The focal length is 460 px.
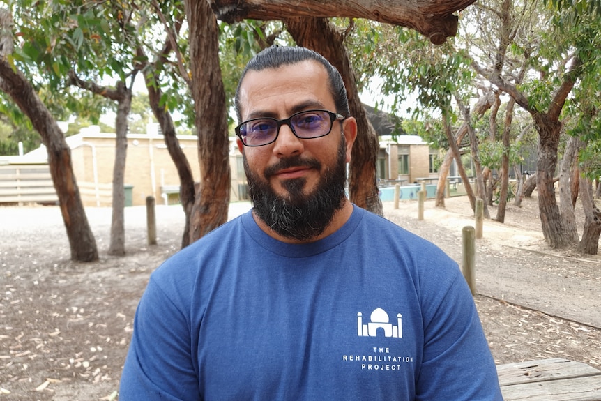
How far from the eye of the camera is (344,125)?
5.05 feet

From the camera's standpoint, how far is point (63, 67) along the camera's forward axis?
428cm

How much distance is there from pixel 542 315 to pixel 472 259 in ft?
3.33

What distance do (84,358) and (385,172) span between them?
2344 centimetres

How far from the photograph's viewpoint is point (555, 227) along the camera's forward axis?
886cm

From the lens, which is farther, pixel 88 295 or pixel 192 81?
pixel 88 295

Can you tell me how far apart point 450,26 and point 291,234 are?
1.39 m

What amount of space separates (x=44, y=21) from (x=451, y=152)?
13.5 m

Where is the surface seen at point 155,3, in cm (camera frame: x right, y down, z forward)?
(-157, -213, 495)

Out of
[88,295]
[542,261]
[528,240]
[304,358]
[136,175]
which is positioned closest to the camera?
[304,358]

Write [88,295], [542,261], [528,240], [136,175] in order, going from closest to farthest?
[88,295], [542,261], [528,240], [136,175]

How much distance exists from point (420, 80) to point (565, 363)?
3.61m

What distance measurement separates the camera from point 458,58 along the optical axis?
4.97 metres

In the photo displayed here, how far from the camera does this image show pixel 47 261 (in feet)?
27.7

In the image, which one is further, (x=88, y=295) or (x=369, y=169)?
(x=88, y=295)

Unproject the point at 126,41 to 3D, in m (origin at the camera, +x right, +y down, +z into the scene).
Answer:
(-2.14, -1.96, 5.64)

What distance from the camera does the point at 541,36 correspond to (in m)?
6.96

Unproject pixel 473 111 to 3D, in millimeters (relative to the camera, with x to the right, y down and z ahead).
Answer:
(5180, -2679, 13742)

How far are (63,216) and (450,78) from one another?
22.2 feet

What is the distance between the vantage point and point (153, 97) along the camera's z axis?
757 cm

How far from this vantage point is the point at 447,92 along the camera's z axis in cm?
534

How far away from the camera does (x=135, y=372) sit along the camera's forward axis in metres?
1.29

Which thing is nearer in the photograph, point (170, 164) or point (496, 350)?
point (496, 350)
